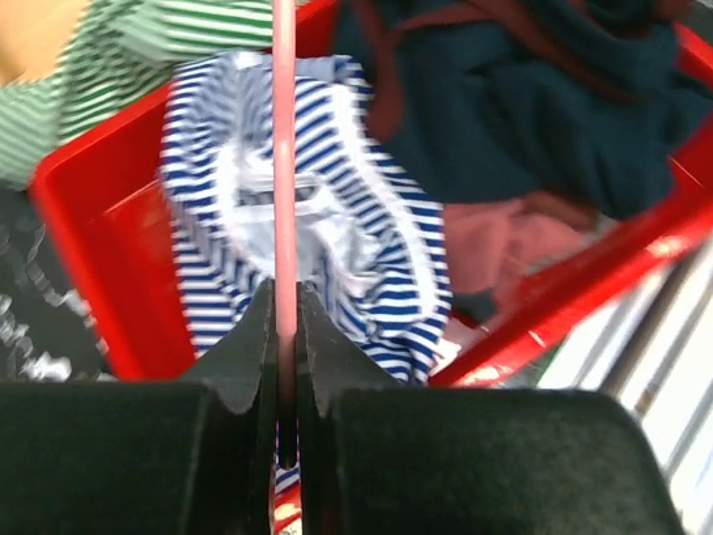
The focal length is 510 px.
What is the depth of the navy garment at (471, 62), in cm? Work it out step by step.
Real span ≈ 17.1 cm
Endpoints: (360, 62), (675, 62)
Span in pixels = 675 - 360 = 315 px
Distance from the camera = focal length × real span / span in pixels = 510 × 17.1 / 315 = 27.7 cm
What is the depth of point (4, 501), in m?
0.030
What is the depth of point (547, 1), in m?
0.266
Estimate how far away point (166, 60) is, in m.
0.374
